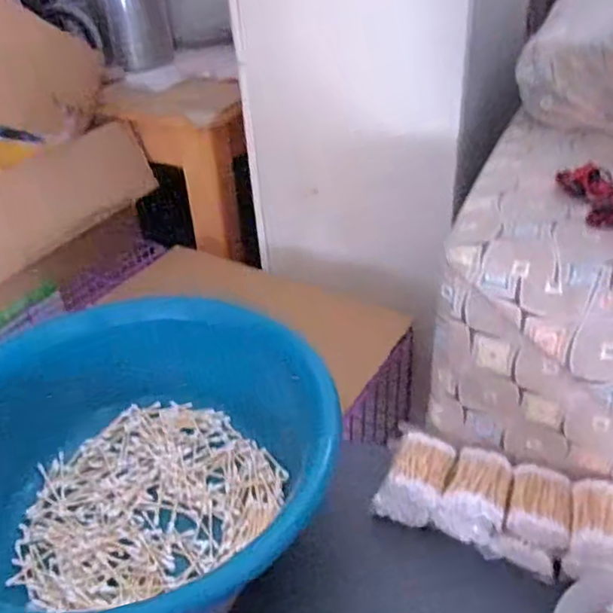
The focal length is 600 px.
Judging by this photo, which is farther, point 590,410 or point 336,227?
point 336,227

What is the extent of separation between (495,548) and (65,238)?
80.0cm

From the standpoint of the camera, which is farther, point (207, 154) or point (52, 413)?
point (207, 154)

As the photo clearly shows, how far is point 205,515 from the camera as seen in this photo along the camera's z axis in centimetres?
63.3

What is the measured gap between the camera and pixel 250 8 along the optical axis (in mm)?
794

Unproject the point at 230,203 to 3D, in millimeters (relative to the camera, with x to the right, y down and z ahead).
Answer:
(-144, -193, 1129)

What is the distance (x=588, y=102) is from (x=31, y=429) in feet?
2.455

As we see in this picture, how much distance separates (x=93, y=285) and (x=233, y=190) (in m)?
0.307

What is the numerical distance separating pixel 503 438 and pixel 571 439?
0.068 meters

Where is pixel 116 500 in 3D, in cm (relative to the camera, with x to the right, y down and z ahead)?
(-20.6, 21.0, 65.0)

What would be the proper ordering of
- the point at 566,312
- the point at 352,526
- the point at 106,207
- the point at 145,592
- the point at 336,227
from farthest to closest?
the point at 106,207 → the point at 336,227 → the point at 352,526 → the point at 145,592 → the point at 566,312

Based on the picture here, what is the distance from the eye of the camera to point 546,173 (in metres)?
0.630

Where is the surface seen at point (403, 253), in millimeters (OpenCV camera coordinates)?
(143, -78, 886)

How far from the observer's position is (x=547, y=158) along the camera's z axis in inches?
26.23

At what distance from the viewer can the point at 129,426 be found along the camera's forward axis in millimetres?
734

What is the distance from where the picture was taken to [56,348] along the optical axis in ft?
2.341

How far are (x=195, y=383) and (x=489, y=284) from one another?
40.3cm

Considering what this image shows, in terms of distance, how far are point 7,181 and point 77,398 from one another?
0.398m

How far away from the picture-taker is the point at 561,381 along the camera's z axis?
56.5cm

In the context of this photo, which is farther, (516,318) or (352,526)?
(352,526)

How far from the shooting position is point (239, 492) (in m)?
0.651

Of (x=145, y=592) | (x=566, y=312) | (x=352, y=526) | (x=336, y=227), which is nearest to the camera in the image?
(x=566, y=312)

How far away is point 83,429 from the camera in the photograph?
72.0 centimetres
